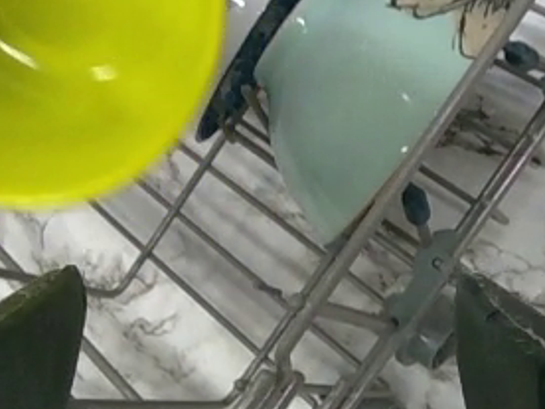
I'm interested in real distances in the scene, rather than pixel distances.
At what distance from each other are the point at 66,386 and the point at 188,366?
11.05 inches

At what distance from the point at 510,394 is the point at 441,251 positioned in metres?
0.177

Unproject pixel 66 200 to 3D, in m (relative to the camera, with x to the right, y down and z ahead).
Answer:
(-0.050, -0.001, 0.188)

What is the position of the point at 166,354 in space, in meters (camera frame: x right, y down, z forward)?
(-0.057, 0.081, 0.424)

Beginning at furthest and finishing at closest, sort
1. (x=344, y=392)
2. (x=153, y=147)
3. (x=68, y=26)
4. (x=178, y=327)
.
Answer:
(x=178, y=327) > (x=344, y=392) > (x=68, y=26) > (x=153, y=147)

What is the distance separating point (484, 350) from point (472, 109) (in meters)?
0.272

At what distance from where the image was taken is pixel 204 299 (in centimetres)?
42.2

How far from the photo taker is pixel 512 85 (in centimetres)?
37.0

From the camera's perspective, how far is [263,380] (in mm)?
227

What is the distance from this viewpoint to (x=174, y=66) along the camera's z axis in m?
0.196

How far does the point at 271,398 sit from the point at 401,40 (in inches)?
4.77

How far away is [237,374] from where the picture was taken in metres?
0.400

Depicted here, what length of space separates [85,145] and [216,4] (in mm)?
56

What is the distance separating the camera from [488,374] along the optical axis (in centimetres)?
12.0

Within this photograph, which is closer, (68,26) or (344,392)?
(68,26)

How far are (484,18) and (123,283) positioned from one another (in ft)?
0.892

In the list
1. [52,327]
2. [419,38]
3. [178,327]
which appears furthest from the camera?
[178,327]

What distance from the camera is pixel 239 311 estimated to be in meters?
0.410

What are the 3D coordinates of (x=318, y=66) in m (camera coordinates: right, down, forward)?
(0.016, -0.048, 0.267)

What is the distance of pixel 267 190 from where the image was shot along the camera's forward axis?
41.8 centimetres

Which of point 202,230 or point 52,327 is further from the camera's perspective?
point 202,230

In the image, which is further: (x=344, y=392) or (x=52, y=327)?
(x=344, y=392)

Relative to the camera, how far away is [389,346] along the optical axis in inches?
11.33
